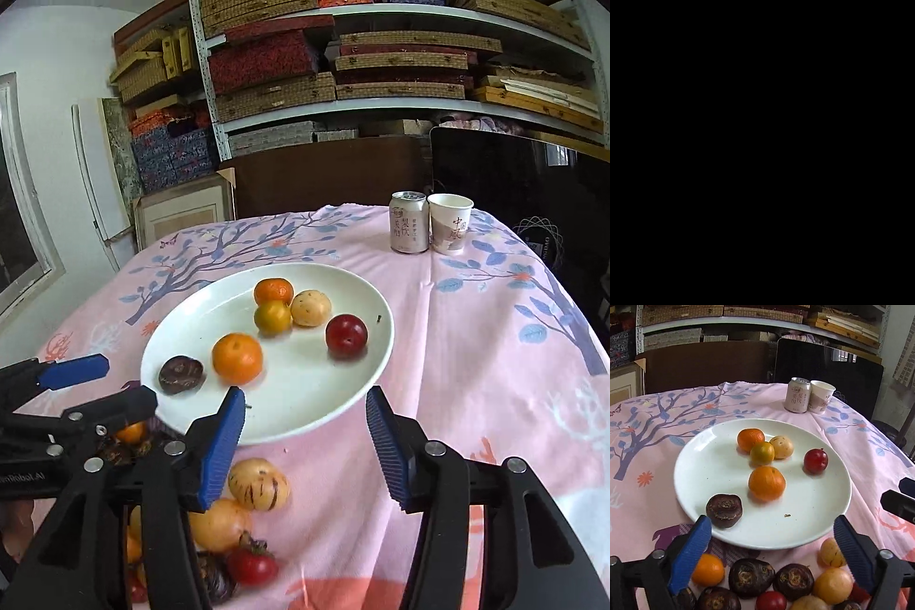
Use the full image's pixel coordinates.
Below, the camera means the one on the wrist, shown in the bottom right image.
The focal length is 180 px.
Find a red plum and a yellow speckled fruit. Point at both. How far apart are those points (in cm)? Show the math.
Red plum: at (815, 461), depth: about 27.3 cm
Yellow speckled fruit: at (782, 447), depth: about 28.9 cm
Difference across the image: about 5.7 cm
Depth difference = 28.9 - 27.3 = 1.6 cm
Straight-line distance = sqrt(difference across the image^2 + depth difference^2) = sqrt(5.7^2 + 1.6^2) = 5.9 cm
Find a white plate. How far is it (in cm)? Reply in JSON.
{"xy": [716, 465], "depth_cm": 27.3}
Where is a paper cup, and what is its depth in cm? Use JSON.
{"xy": [822, 395], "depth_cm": 44.8}
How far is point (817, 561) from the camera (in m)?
0.188
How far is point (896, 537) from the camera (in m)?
0.216
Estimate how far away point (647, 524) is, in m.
0.187
